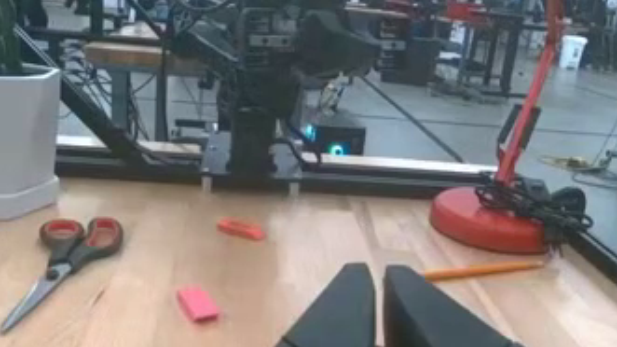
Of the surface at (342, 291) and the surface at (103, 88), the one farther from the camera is the surface at (103, 88).
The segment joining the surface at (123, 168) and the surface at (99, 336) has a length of 353 millimetres.
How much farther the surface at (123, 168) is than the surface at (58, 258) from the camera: 232 millimetres.
